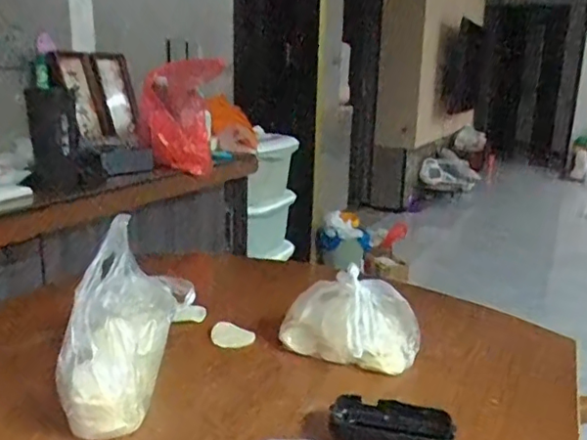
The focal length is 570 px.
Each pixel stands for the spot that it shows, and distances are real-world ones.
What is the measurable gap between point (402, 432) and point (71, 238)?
718 mm

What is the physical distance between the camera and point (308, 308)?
2.325ft

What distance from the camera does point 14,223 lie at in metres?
0.951

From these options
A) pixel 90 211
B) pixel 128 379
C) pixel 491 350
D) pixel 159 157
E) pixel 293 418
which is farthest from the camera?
pixel 159 157

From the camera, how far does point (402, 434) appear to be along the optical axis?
21.00 inches

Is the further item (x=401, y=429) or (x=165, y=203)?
(x=165, y=203)

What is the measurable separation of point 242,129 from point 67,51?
483 mm

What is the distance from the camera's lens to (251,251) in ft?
6.332

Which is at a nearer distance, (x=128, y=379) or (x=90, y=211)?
(x=128, y=379)

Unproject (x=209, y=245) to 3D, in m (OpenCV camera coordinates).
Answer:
(-0.219, 0.068, 1.500)

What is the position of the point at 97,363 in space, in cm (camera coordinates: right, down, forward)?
(-17.7, 13.0, 51.7)

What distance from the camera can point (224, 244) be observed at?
5.065 feet

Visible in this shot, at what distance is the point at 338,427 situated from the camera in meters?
0.546

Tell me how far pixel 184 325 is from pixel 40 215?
403 mm

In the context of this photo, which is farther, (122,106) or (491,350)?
(122,106)

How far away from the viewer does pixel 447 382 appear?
28.02 inches

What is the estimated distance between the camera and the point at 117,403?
1.675 feet

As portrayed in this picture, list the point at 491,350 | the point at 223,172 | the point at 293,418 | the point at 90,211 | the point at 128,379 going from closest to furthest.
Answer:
the point at 128,379, the point at 293,418, the point at 491,350, the point at 90,211, the point at 223,172

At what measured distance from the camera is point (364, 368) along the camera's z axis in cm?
65.7

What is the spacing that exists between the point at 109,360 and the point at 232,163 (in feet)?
3.620

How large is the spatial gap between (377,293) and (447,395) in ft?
0.511

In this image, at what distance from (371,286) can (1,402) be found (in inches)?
22.54

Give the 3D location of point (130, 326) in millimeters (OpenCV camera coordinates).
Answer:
(-152, 99, 534)
